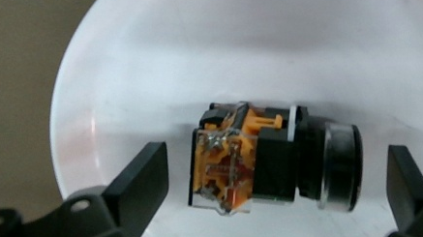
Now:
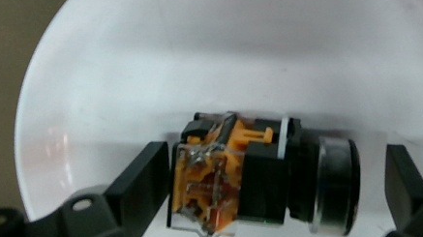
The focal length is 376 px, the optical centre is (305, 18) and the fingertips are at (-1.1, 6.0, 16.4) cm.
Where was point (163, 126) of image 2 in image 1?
[180, 116]
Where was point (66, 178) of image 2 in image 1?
[94, 163]
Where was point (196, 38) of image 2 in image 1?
[210, 34]
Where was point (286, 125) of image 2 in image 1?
[294, 112]
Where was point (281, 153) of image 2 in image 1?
[291, 136]
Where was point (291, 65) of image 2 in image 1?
[298, 57]
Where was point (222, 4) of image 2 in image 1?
[233, 3]
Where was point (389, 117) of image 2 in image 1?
[389, 104]
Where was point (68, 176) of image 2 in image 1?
[96, 162]
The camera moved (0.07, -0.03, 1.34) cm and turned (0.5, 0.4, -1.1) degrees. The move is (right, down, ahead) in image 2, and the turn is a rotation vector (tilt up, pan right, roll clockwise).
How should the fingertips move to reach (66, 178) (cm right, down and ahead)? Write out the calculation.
Same point in image 1: (94, 163)
Lens distortion: small
Without the rotation = (94, 163) rotated by (-0.5, -0.4, 1.1) degrees = (87, 163)
Parallax in x = 87 - 66 = 21 px
Pixels from centre = 87 - 305 = -218 px
Depth = (focal length * move right - pixels from centre * move ahead) / parallax = (376 * 0.07 - (-218) * 1.34) / 21 = (26.32 - (-292.12)) / 21 = 318.44 / 21 = 15.2 cm
Right of the camera = (x - centre x) * depth / focal length = (66 - 305) * 15.2 / 376 = -9.7 cm
Down from the camera = (y - centre y) * depth / focal length = (178 - 18) * 15.2 / 376 = 6.5 cm
Offset = (right, down, depth) - fingertips = (-9.7, 6.5, 15.2) - (-1.1, 6.0, 16.4) = (-8.6, 0.5, -1.2) cm
Between the fingers? no
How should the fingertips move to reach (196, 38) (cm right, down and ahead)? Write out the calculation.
Same point in image 1: (210, 34)
Lens distortion: small
Without the rotation = (210, 34) rotated by (-0.5, -0.4, 1.1) degrees = (207, 35)
Parallax in x = 207 - 196 = 11 px
Pixels from centre = 207 - 305 = -98 px
Depth = (focal length * move right - pixels from centre * move ahead) / parallax = (376 * 0.07 - (-98) * 1.34) / 11 = (26.32 - (-131.32)) / 11 = 157.64 / 11 = 14.3 cm
Right of the camera = (x - centre x) * depth / focal length = (196 - 305) * 14.3 / 376 = -4.1 cm
Down from the camera = (y - centre y) * depth / focal length = (38 - 18) * 14.3 / 376 = 0.8 cm
Offset = (right, down, depth) - fingertips = (-4.1, 0.8, 14.3) - (-1.1, 6.0, 16.4) = (-3.0, -5.2, -2.1) cm
Between the fingers? no
